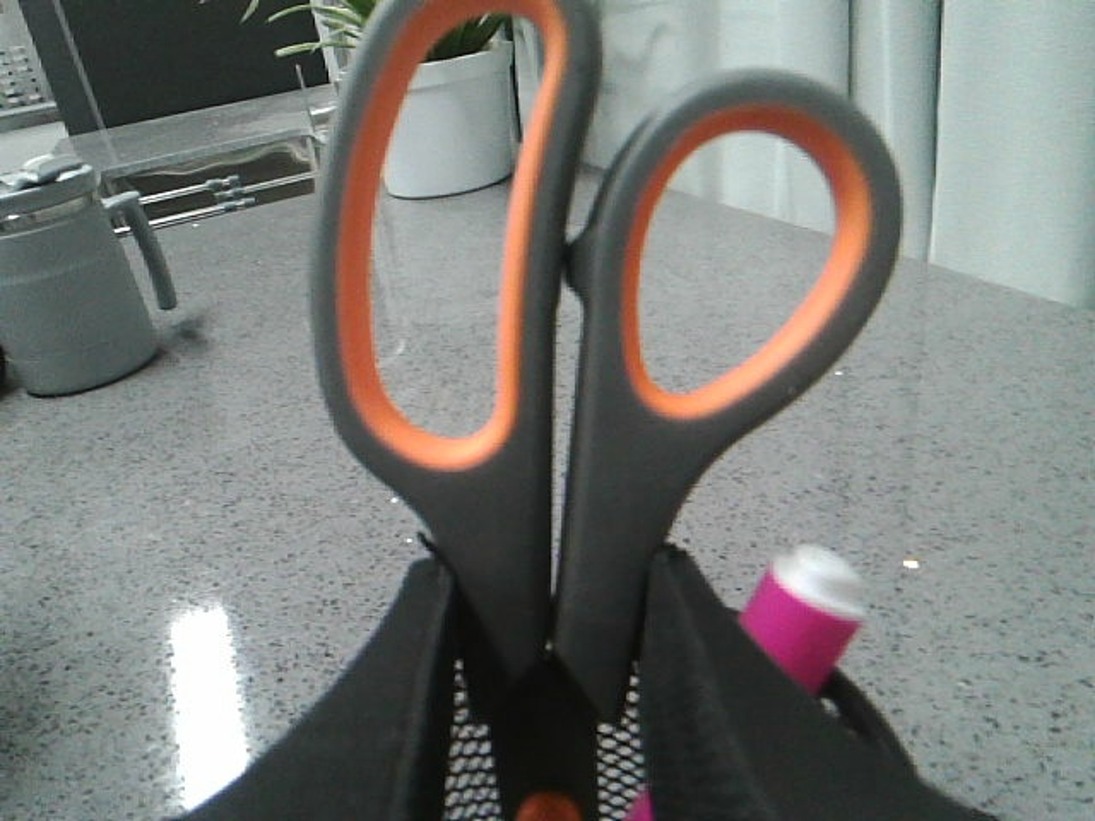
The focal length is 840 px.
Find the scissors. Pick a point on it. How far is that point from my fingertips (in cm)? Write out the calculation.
Where the fingertips would meet: pixel (558, 620), depth ≈ 11.7 cm
Scissors: pixel (644, 443), depth ≈ 11.1 cm
Forward = object depth − fingertip depth = 11.1 − 11.7 = -0.6 cm
Right of the fingertips ≈ 1.1 cm
Down from the fingertips ≈ -2.5 cm
Total distance = √(forward² + right² + down²) = √((-0.6)² + 1.1² + (-2.5)²) = 2.8 cm
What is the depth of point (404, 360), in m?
0.514
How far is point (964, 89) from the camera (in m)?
0.464
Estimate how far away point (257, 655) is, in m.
0.296
